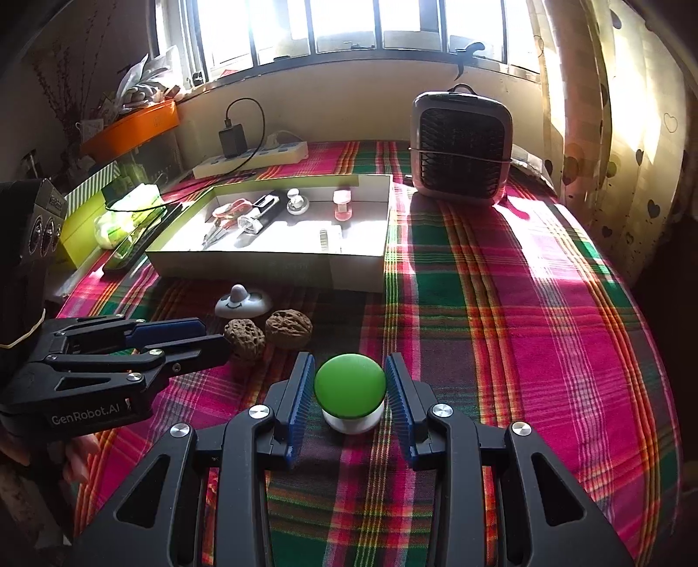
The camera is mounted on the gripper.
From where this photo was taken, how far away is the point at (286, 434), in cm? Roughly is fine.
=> Approx. 7 cm
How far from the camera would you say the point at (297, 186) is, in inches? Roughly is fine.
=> Approx. 12 in
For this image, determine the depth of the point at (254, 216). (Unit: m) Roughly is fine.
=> Approx. 0.27 m
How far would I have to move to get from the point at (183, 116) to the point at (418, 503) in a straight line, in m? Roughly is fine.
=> Approx. 0.83 m
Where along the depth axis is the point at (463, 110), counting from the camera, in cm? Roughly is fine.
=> Approx. 21 cm
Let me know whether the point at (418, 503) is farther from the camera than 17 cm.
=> Nope
